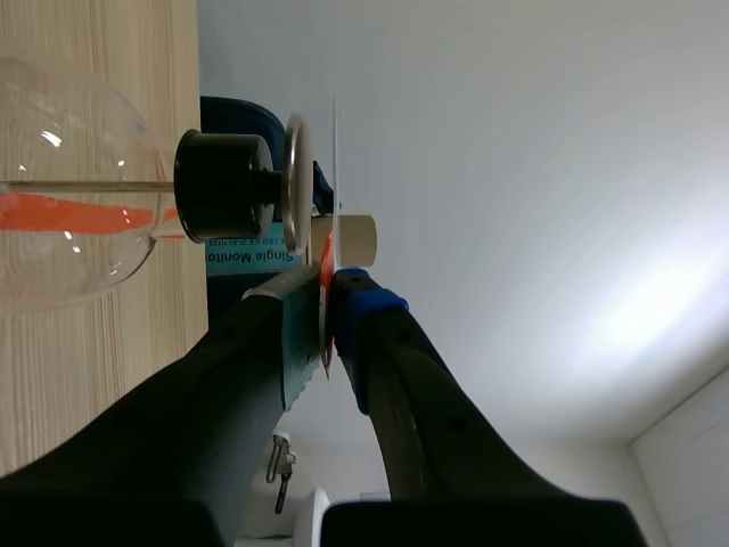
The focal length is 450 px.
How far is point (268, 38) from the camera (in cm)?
80.8
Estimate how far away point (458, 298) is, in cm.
141.9
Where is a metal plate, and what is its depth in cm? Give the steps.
Location: (294, 184)
Edge pixels: (297, 114), (297, 254)
Size in pixels = 254 - 114 = 140 px
Physical size ≈ 4.6 cm
Depth = focal length * physical size / size in pixels = 450 * 4.6 / 140 = 14.8 cm
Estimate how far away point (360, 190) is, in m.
1.081
